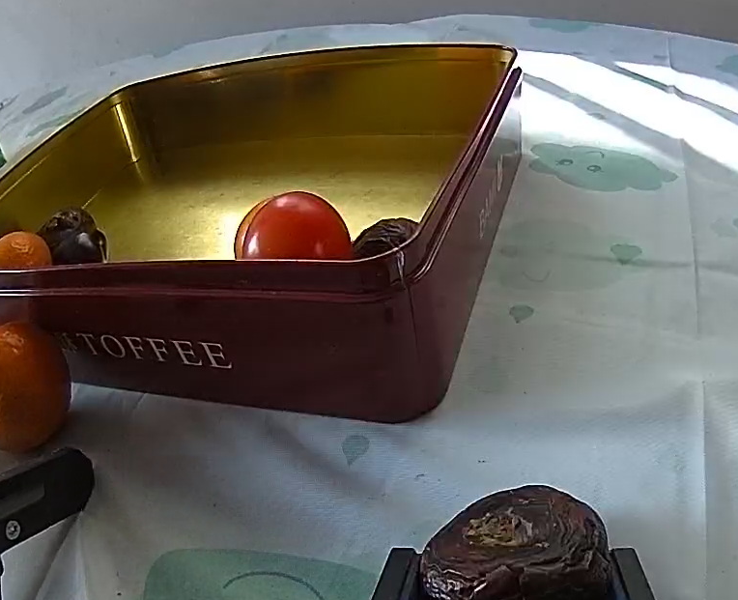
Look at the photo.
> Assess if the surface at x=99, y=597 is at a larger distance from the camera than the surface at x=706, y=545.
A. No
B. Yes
B
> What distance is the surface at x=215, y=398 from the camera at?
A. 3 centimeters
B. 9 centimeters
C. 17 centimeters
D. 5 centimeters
C
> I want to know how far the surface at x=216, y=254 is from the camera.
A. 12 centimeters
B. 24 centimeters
B
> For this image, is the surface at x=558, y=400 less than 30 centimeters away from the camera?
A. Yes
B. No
A
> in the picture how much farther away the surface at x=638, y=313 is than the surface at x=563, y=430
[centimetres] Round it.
3 centimeters
